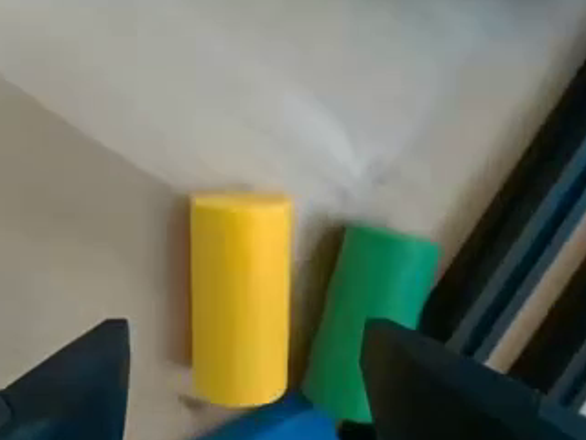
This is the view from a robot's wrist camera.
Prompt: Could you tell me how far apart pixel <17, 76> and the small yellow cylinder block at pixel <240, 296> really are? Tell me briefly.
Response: Between pixel <17, 76> and the small yellow cylinder block at pixel <240, 296>, the distance is 9.0 cm.

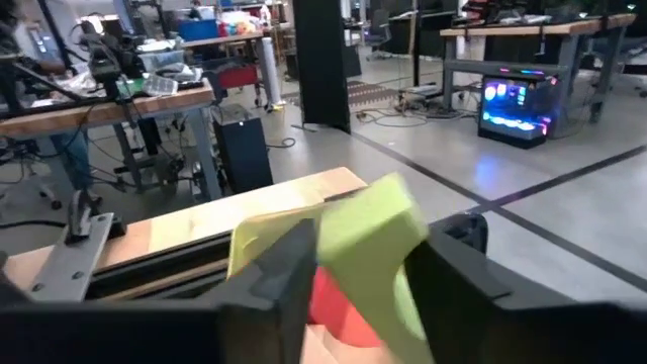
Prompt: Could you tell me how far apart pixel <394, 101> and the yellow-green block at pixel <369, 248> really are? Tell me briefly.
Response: Between pixel <394, 101> and the yellow-green block at pixel <369, 248>, the distance is 404.2 cm.

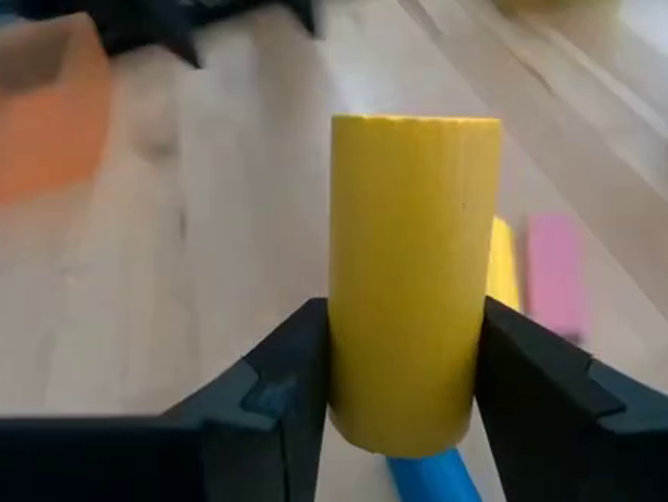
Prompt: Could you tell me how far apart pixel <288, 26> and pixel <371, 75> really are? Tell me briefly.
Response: Between pixel <288, 26> and pixel <371, 75>, the distance is 14.9 cm.

